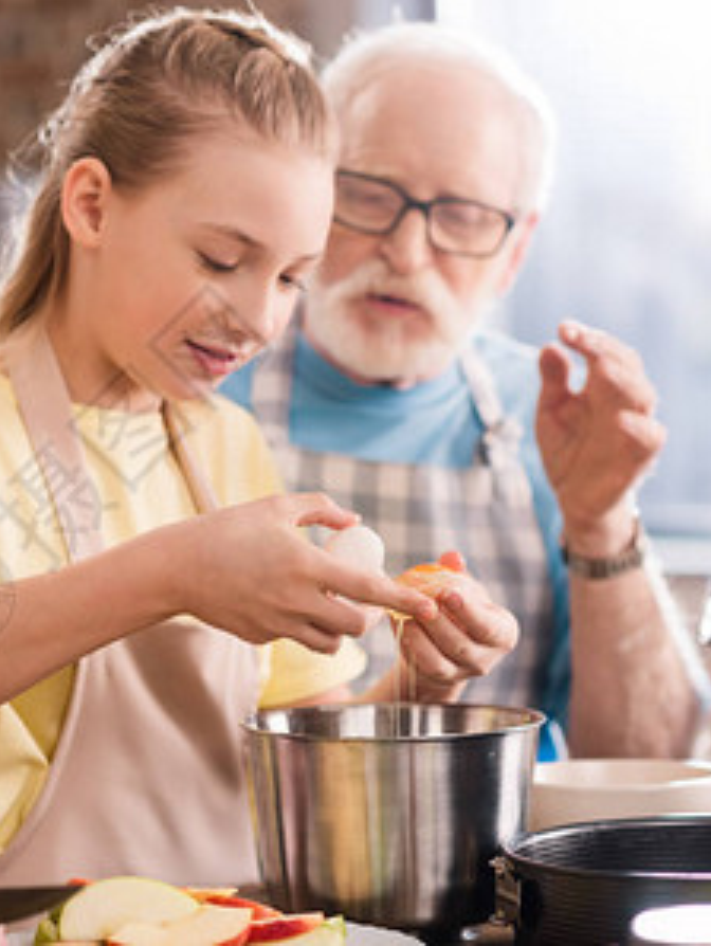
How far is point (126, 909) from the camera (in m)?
1.062
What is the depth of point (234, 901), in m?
1.102
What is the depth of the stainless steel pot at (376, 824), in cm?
114.3
